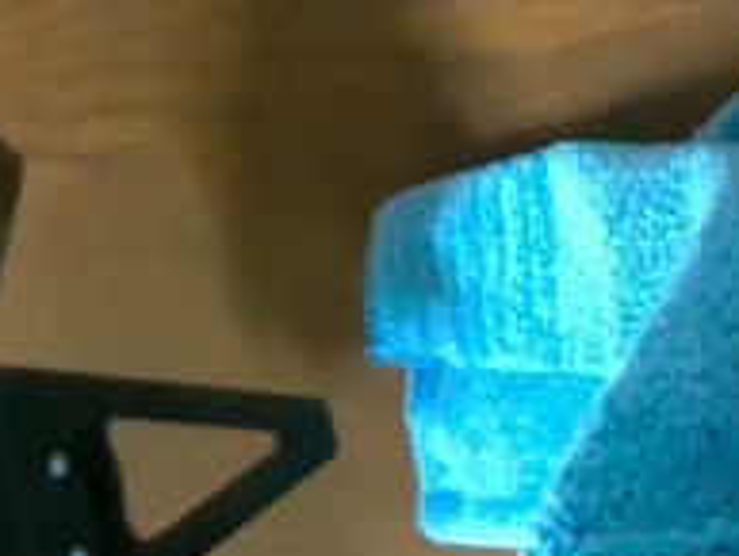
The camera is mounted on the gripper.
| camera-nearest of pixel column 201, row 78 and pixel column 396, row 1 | Pixel column 396, row 1. |
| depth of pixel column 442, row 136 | 37 cm. |
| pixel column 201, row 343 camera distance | 46 cm. |
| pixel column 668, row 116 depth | 31 cm. |
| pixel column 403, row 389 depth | 39 cm. |
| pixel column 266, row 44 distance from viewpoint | 42 cm. |
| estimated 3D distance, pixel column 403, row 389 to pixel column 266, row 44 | 12 cm. |
